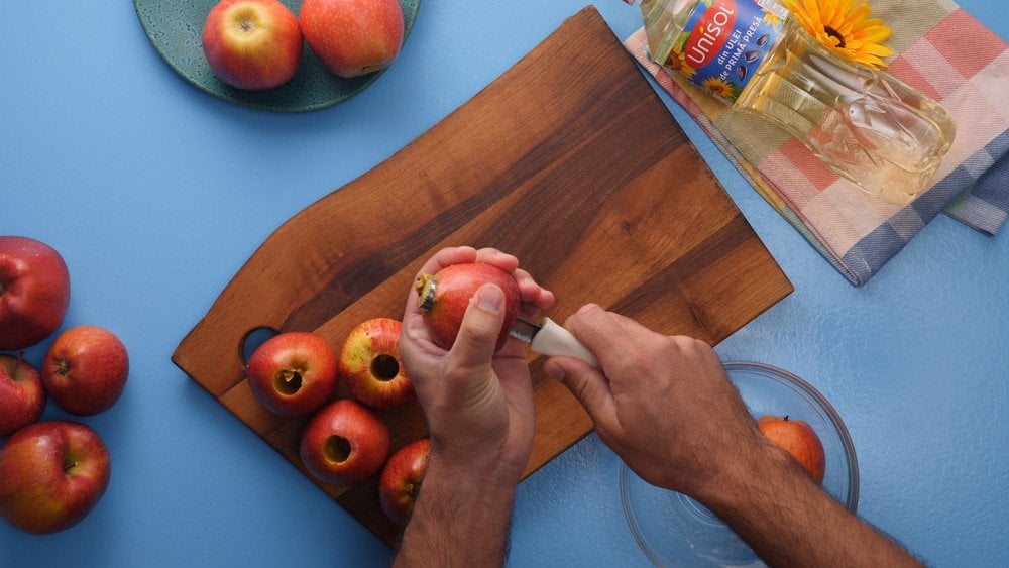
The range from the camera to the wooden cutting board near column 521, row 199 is 101.2 cm.
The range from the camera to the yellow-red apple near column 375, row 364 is 97.7 cm.
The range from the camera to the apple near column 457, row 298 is 85.4 cm.
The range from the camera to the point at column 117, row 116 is 106.1 cm.
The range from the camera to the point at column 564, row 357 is 89.3 cm.
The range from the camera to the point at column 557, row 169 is 101.5 cm.
